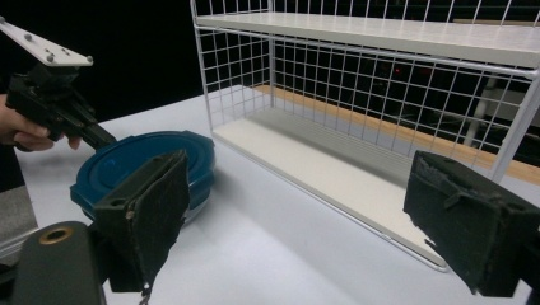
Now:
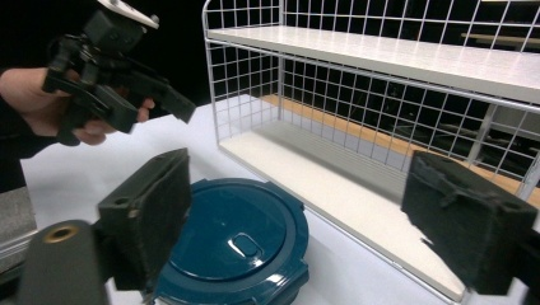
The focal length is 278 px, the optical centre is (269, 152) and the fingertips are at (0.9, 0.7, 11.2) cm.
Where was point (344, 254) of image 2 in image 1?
[336, 230]
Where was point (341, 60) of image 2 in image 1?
[331, 37]
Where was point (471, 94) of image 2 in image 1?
[458, 62]
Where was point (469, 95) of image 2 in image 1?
[456, 64]
